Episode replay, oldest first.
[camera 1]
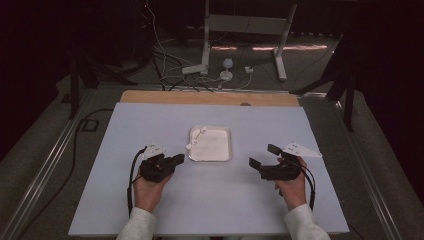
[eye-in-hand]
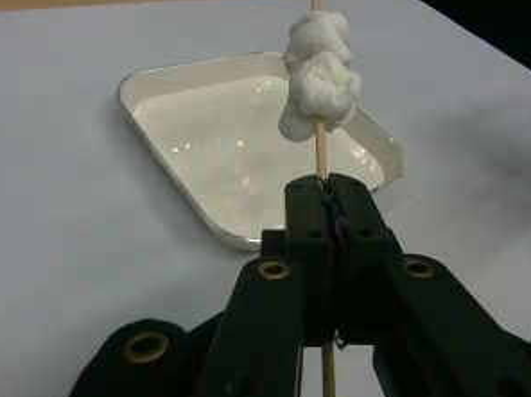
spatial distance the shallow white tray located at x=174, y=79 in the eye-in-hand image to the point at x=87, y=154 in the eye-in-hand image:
8 cm.
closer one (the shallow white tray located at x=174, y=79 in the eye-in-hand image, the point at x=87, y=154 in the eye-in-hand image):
The point at x=87, y=154 in the eye-in-hand image.
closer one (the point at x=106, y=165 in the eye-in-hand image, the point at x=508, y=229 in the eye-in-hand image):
The point at x=106, y=165 in the eye-in-hand image.
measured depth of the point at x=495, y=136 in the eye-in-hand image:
34 cm.
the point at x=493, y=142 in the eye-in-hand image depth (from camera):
33 cm.
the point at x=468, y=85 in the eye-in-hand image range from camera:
39 cm.
